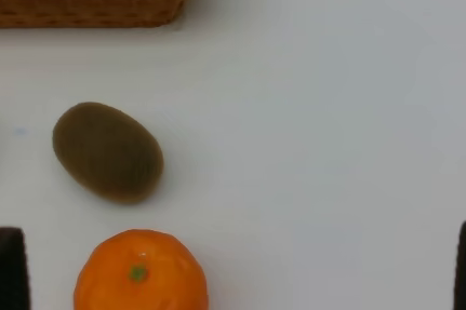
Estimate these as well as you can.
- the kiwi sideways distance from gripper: 7 cm left
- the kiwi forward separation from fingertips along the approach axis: 27 cm
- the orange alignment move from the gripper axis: 4 cm left; 15 cm down
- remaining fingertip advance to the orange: 17 cm
